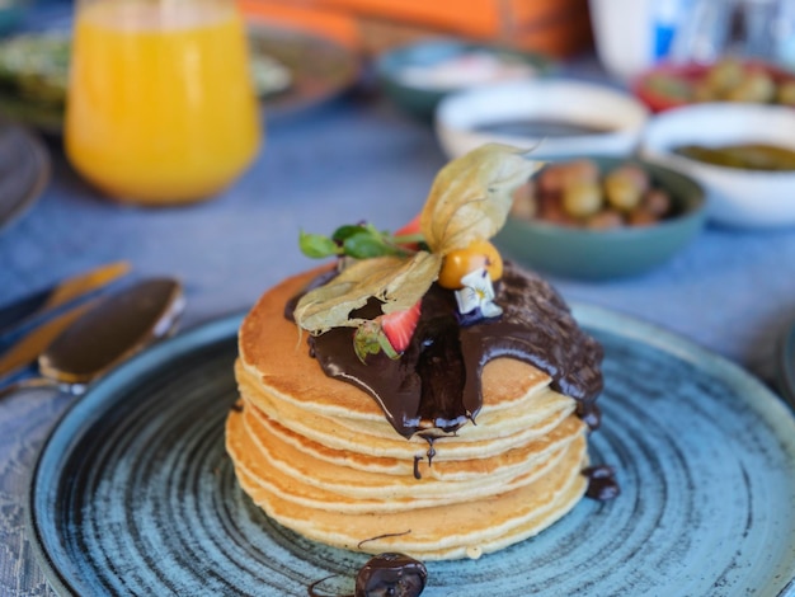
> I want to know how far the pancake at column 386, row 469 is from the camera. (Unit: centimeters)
approx. 51.2 centimeters
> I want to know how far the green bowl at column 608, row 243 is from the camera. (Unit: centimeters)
approx. 66.3 centimeters
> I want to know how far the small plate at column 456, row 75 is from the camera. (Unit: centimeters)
approx. 88.0 centimeters
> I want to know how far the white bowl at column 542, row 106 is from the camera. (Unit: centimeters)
approx. 83.2 centimeters
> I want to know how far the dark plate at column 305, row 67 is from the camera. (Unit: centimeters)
approx. 90.4 centimeters
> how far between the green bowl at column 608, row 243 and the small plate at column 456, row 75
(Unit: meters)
approx. 0.251 meters
